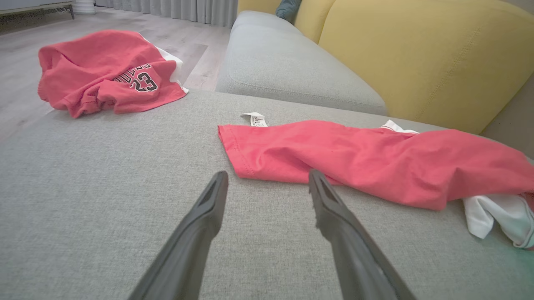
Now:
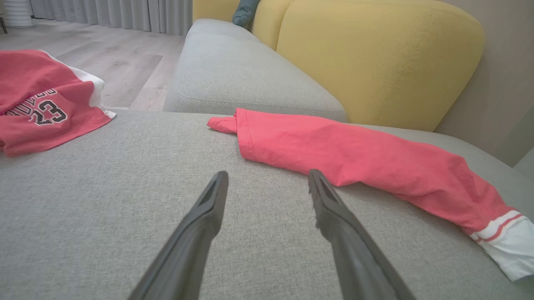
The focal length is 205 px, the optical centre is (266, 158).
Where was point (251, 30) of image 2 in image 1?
[294, 23]
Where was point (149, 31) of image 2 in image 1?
[195, 21]
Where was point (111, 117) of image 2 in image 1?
[185, 92]
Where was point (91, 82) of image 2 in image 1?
[174, 61]
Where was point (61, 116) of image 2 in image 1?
[153, 86]
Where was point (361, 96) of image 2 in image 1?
[404, 92]
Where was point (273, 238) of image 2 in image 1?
hidden
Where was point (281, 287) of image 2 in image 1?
hidden
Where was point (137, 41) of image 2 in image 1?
[185, 31]
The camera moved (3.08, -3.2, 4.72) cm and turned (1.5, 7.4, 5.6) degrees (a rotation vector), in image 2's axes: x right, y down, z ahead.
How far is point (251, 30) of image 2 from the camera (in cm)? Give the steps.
Same point in image 1: (294, 23)
Lens distortion: small
With the camera's turn undone = (294, 23) rotated by (-1.5, -7.4, -5.6) degrees = (254, 30)
Disparity in x = 254 − 251 = 3 px, too small to triangulate
Depth ≈ 212.5 cm
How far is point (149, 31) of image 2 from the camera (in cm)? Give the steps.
Same point in image 1: (195, 21)
Lens distortion: small
With the camera's turn undone = (195, 21) rotated by (-1.5, -7.4, -5.6) degrees = (152, 30)
Disparity in x = 152 − 149 = 3 px, too small to triangulate
Depth ≈ 294.8 cm
